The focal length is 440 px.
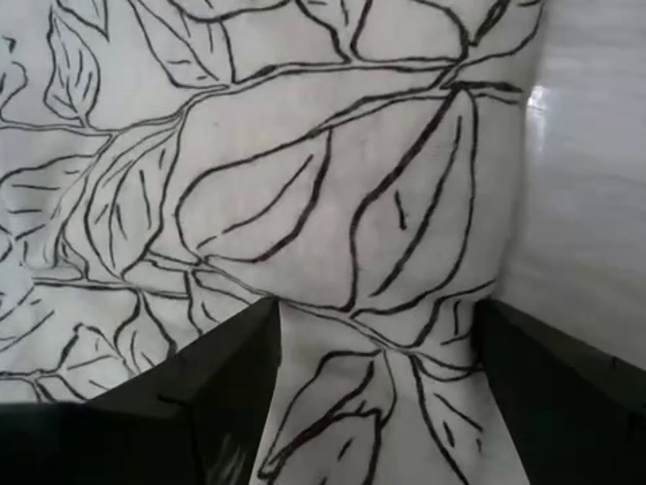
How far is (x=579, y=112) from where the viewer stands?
0.09 meters

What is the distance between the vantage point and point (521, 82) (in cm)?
9.1

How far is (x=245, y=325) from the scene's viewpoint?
8.5cm

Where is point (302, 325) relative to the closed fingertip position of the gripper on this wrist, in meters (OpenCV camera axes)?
(-0.021, 0.002, 0.005)

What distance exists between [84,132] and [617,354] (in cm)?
16.1

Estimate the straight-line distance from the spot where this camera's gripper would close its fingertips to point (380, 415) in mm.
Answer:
24

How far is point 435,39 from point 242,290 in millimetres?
79

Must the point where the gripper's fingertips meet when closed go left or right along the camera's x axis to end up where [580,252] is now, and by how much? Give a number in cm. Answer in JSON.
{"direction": "right", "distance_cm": 3.7}

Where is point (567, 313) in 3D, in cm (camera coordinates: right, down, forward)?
(5.1, 1.5, 8.9)

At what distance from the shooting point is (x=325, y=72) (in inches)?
4.20

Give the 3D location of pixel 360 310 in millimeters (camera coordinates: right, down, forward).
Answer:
(9, 17, 108)

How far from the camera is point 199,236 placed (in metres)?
0.12

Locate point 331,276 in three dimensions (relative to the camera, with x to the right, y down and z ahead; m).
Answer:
(0.002, 0.009, 0.108)

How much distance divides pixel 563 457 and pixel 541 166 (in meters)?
0.06

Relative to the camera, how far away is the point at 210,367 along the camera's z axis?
0.07 m

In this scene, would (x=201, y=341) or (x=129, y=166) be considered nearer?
(x=201, y=341)

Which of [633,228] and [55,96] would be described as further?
[55,96]

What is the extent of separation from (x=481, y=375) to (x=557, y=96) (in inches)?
2.49

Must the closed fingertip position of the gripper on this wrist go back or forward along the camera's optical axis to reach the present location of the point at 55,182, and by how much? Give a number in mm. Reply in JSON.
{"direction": "forward", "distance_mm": 40}

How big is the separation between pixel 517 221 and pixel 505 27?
4.1 cm

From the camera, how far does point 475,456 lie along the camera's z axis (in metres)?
0.10

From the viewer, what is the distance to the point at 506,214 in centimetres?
9.5

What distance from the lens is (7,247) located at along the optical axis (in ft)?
0.52

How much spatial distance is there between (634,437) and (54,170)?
6.63 inches
